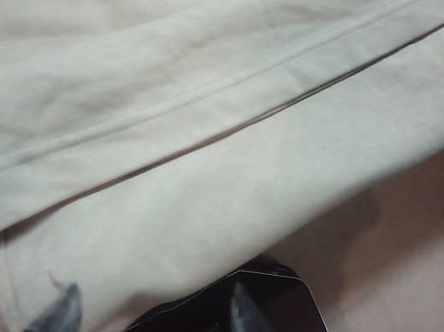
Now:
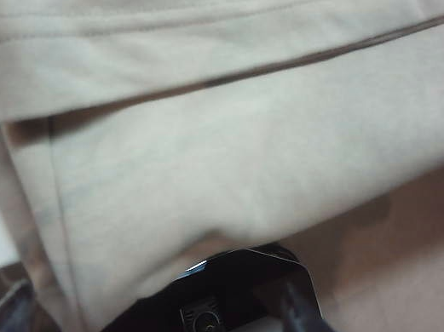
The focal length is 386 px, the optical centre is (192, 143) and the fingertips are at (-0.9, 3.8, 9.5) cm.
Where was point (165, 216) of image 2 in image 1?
[95, 291]
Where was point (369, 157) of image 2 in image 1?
[264, 212]
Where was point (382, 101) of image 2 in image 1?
[273, 164]
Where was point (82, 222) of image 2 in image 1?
[32, 306]
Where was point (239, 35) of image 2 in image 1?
[149, 134]
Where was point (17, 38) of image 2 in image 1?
out of view
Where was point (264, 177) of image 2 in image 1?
[179, 242]
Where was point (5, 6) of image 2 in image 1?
out of view
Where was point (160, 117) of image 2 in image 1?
[90, 210]
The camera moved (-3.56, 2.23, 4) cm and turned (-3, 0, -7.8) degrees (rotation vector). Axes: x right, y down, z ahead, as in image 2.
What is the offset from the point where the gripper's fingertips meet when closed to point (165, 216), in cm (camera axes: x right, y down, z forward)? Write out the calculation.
Same point in image 1: (95, 291)
Lens distortion: small
Corrected for the turn = (95, 291) rotated by (3, 0, 7.8) degrees = (79, 254)
Shift in x = 79 − 165 = -86 px
Pixels from centre = 79 − 192 = -113 px
Depth = (focal length × move right − pixels from centre × move ahead) ÷ shift = (386 × (-3.56) − (-113) × 4) ÷ (-86) = (-1374.16 − (-452)) ÷ (-86) = -922.16 ÷ (-86) = 10.7 cm
Right of the camera = (x − centre x) × depth ÷ focal length = (165 − 192) × 10.7 ÷ 386 = -0.7 cm
Down from the camera = (y − centre y) × depth ÷ focal length = (216 − 143) × 10.7 ÷ 386 = 2.0 cm
Offset = (right, down, depth) − fingertips = (-0.7, 2.0, 10.7) − (-0.9, 3.8, 9.5) = (0.2, -1.8, 1.2) cm
Between the fingers? no
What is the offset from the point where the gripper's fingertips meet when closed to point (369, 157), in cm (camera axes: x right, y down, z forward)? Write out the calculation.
Same point in image 1: (264, 212)
Lens distortion: small
Corrected for the turn = (264, 212) rotated by (3, 0, 7.8) degrees = (255, 200)
Shift in x = 255 − 369 = -114 px
Pixels from centre = 255 − 192 = 63 px
Depth = (focal length × move right − pixels from centre × move ahead) ÷ shift = (386 × (-3.56) − 63 × 4) ÷ (-114) = (-1374.16 − 252) ÷ (-114) = -1626.16 ÷ (-114) = 14.3 cm
Right of the camera = (x − centre x) × depth ÷ focal length = (369 − 192) × 14.3 ÷ 386 = 6.6 cm
Down from the camera = (y − centre y) × depth ÷ focal length = (157 − 143) × 14.3 ÷ 386 = 0.5 cm
Offset = (right, down, depth) − fingertips = (6.6, 0.5, 14.3) − (-0.9, 3.8, 9.5) = (7.5, -3.3, 4.8) cm
Between the fingers? no
